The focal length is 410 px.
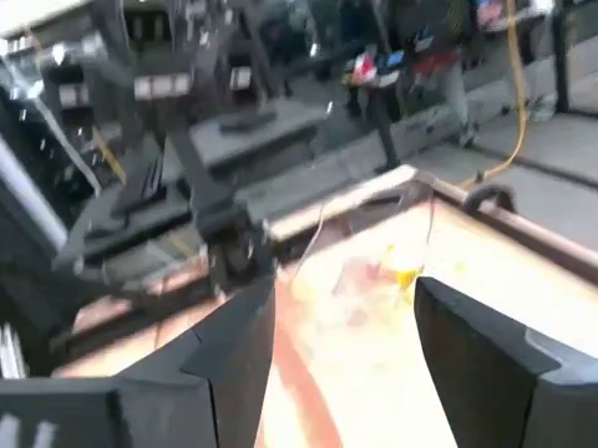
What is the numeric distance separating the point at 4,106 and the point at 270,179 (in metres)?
2.19

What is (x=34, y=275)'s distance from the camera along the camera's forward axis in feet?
2.01

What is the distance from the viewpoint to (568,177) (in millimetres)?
2159

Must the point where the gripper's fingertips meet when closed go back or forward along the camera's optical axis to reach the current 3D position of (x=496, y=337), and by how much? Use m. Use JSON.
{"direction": "back", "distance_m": 0.041}

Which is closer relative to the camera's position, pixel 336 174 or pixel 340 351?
pixel 340 351

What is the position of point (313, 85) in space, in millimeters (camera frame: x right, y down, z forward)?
(131, -1230, 3554)

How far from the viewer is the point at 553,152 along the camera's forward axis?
8.016 ft

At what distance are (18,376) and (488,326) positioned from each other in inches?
29.70

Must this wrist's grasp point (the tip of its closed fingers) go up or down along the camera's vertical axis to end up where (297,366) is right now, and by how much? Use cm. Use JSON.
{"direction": "down", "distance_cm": 15.6}

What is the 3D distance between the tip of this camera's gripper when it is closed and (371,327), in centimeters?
41.4

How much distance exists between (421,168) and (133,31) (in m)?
2.74

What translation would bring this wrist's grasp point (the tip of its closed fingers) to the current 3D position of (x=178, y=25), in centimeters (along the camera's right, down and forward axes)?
(-13.2, -21.4, 28.8)

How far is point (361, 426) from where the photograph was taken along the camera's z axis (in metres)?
0.39

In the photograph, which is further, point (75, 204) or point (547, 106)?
point (75, 204)

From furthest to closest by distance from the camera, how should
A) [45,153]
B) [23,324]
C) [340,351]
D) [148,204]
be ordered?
[45,153]
[148,204]
[23,324]
[340,351]

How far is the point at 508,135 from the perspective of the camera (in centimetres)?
291.2

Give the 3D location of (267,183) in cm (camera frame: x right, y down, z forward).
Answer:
(-28.4, -36.9, 367.8)

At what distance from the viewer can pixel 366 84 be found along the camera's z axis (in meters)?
2.39

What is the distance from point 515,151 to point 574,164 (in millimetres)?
434

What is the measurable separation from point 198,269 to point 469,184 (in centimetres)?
211.5

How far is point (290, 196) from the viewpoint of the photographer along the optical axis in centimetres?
325.2

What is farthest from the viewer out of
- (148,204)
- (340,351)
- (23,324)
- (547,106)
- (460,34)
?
(547,106)

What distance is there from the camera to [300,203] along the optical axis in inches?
119.43

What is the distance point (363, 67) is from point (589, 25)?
3.19m

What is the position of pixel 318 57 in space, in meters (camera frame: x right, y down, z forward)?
(0.172, -1.449, 3.489)

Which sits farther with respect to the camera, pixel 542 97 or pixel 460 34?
pixel 542 97

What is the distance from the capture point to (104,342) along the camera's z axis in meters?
0.68
